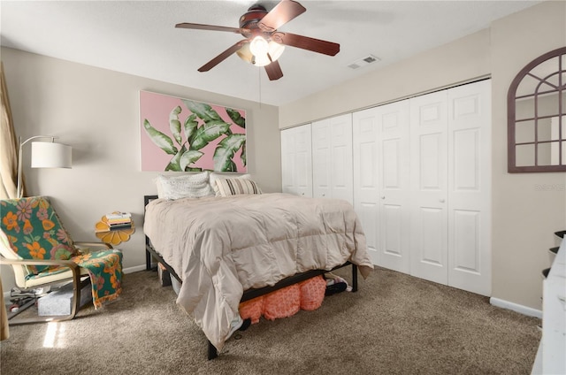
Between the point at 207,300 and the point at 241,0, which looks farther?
the point at 241,0

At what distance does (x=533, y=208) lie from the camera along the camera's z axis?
195 cm

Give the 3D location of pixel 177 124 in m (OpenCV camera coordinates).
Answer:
(-1.47, -0.88, 3.42)

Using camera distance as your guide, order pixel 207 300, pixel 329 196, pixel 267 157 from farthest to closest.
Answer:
pixel 267 157
pixel 329 196
pixel 207 300

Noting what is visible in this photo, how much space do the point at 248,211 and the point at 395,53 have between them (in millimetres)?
2401

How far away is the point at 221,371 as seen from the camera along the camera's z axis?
56.0 inches

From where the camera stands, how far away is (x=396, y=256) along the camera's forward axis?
2.99 meters

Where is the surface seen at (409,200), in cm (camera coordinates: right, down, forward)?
(146, 15, 286)

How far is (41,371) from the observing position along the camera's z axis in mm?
1442

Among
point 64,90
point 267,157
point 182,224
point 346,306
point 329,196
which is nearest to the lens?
point 182,224

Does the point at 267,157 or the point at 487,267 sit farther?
the point at 267,157

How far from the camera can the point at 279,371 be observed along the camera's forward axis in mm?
1409

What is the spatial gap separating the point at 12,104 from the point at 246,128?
2.68 metres

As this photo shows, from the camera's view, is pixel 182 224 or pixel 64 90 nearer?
pixel 182 224

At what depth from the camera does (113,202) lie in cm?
302

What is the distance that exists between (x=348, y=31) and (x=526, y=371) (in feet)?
9.01

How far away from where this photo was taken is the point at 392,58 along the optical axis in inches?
111

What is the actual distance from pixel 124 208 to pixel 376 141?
3.29 metres

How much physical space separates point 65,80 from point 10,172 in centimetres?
113

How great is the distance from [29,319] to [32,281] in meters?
0.30

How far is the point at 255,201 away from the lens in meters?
2.49

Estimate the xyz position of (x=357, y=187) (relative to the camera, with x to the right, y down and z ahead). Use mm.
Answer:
(1025, 6, 3379)

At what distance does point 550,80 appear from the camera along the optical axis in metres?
1.89
